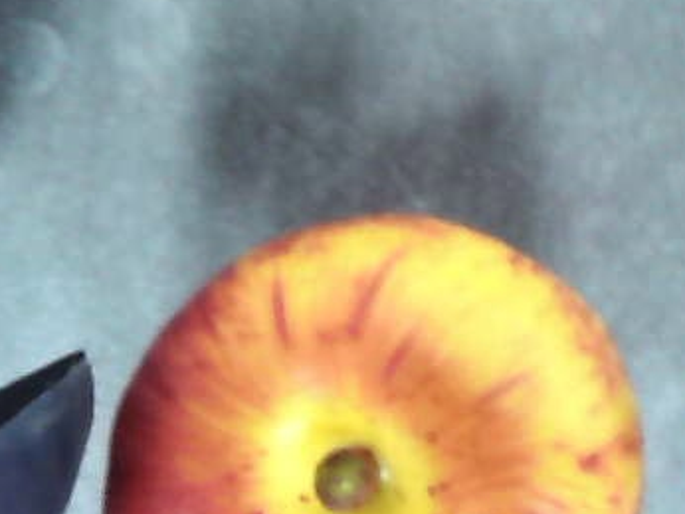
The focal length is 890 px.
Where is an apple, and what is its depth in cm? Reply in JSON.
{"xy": [381, 424], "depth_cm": 10.9}
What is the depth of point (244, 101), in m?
0.174
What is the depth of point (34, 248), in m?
0.175
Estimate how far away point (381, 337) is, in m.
0.110
